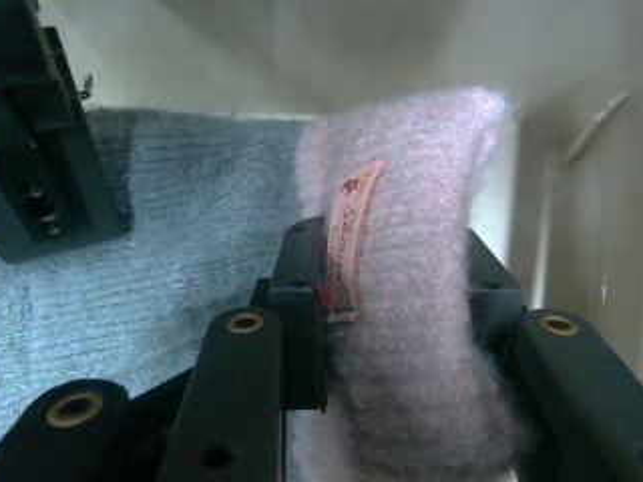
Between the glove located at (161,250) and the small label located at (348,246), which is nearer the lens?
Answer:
small label
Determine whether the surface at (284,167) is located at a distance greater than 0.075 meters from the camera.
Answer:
Yes
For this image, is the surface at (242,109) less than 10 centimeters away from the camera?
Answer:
No
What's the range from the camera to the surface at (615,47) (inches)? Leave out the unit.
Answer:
5.7
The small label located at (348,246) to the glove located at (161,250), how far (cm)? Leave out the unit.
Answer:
6.4
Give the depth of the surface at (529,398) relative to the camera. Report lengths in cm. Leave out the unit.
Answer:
6.5
